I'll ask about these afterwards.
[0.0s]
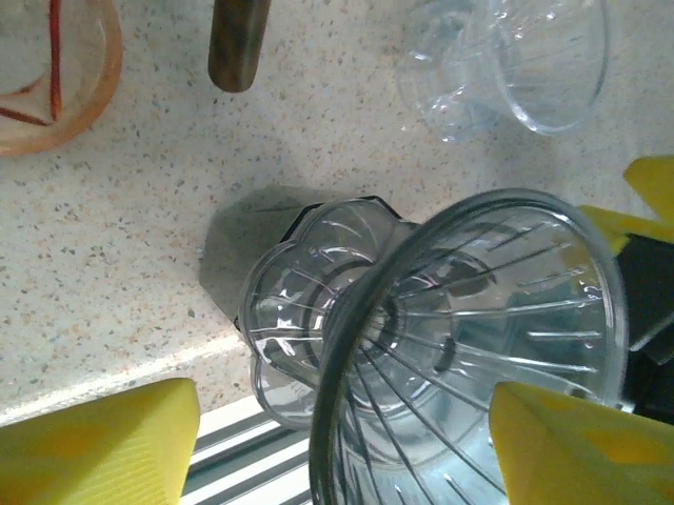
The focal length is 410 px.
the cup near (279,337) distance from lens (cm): 15
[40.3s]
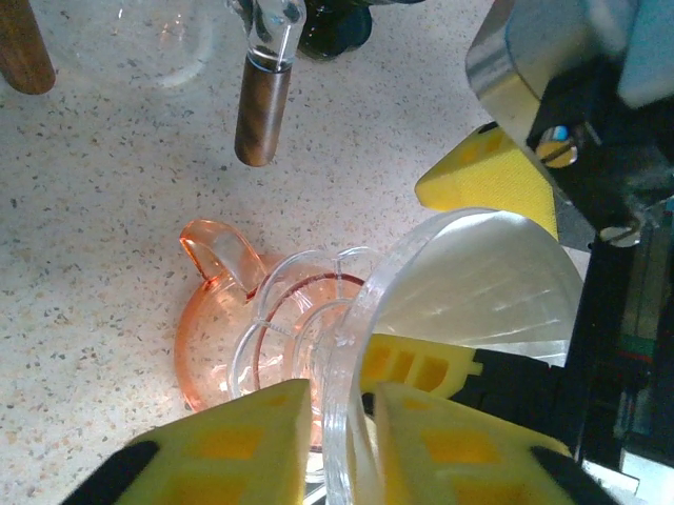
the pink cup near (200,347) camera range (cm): 23
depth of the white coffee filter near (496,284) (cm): 14
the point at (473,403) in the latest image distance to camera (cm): 10
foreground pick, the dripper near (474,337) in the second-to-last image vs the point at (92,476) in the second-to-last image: point at (92,476) in the second-to-last image
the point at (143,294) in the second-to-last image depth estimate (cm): 22
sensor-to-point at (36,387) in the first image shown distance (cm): 20
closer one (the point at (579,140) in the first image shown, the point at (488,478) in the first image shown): point at (488,478) in the first image shown
